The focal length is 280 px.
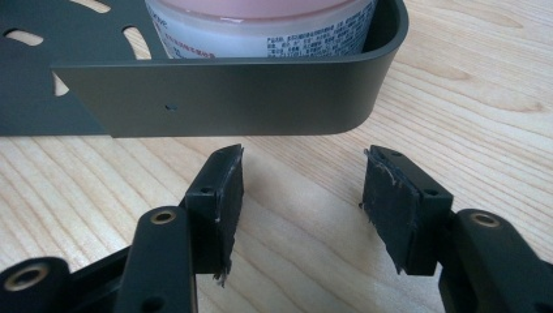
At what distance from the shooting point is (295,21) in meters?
0.082

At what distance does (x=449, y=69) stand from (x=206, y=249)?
146 millimetres

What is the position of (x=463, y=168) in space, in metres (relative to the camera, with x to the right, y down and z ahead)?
(0.077, 0.005, 0.116)

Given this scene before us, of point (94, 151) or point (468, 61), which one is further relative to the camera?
point (468, 61)

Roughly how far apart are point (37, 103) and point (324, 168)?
13.6cm

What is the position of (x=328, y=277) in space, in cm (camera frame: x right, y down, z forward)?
(1.8, 4.1, 9.5)

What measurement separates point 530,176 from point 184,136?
14.4 centimetres

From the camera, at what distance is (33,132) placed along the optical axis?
0.406 ft

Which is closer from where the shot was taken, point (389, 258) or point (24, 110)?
point (389, 258)

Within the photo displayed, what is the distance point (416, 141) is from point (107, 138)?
0.443 feet

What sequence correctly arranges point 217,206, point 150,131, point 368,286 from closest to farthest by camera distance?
point 217,206
point 368,286
point 150,131

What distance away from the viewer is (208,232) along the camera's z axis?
0.067 meters

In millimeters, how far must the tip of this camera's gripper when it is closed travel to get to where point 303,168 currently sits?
5

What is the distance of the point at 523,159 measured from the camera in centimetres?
11.8

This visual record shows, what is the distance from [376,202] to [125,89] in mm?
91

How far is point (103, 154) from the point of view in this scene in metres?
0.120

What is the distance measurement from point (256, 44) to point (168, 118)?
0.048 meters

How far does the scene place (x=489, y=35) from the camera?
0.157 m

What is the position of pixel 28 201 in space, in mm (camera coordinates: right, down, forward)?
(-96, 18, 109)

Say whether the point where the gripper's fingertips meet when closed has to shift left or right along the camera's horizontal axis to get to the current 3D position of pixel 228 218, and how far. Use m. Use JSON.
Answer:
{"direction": "left", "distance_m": 0.021}

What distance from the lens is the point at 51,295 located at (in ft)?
0.144

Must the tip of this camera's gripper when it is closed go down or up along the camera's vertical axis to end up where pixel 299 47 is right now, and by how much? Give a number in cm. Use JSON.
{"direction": "up", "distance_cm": 4.1}

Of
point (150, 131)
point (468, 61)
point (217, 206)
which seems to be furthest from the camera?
point (468, 61)

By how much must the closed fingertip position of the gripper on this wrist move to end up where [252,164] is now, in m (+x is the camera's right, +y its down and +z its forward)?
(-0.019, -0.003, 0.005)

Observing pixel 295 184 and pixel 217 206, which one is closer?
pixel 217 206

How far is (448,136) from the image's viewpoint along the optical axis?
0.124 meters

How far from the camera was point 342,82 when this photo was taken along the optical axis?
0.097 m
